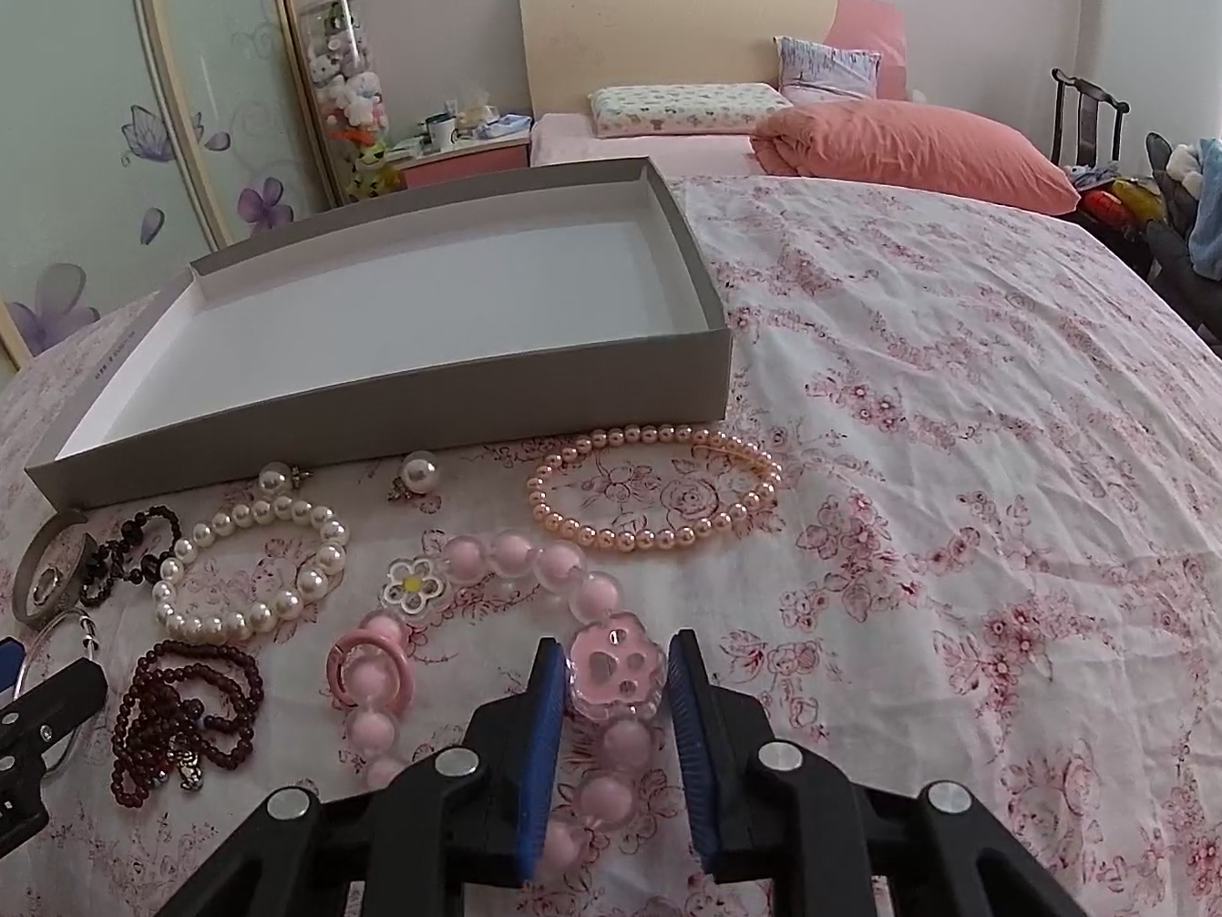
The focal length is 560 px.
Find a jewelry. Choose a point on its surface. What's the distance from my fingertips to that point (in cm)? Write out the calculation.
Where the fingertips would meet: pixel (622, 667), depth ≈ 12.9 cm
Jewelry: pixel (672, 540), depth ≈ 15.0 cm
Forward = object depth − fingertip depth = 15.0 − 12.9 = 2.1 cm
Right of the fingertips ≈ 1.3 cm
Down from the fingertips ≈ -2.9 cm
Distance = √(forward² + right² + down²) = √(2.1² + 1.3² + (-2.9)²) = 3.8 cm
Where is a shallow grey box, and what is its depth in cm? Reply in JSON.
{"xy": [539, 301], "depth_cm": 23.6}
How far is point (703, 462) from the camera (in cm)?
17.0
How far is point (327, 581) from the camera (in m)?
0.147
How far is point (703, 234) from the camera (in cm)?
27.8
